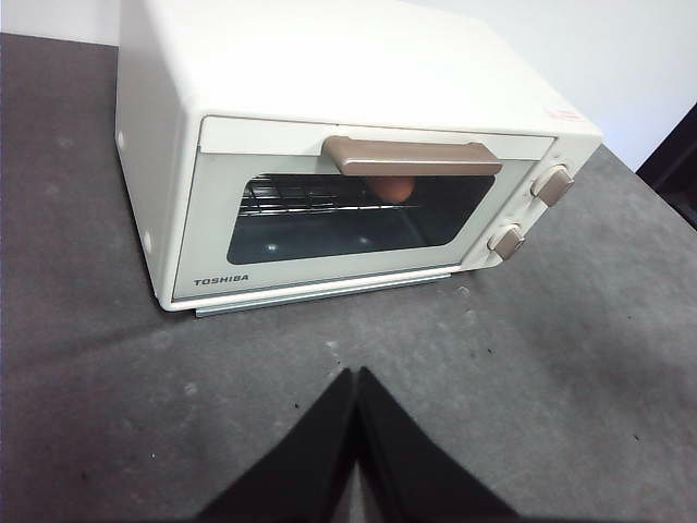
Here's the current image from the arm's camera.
Quick one: fingertip distance to the handle at pixel x=356, y=157? Give it in mm.
191
